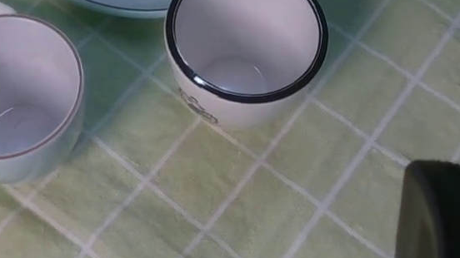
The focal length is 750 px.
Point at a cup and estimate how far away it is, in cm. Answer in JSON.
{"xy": [246, 32], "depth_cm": 40.4}
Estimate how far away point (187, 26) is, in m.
0.372
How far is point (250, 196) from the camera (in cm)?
39.3
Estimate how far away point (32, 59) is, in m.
0.383
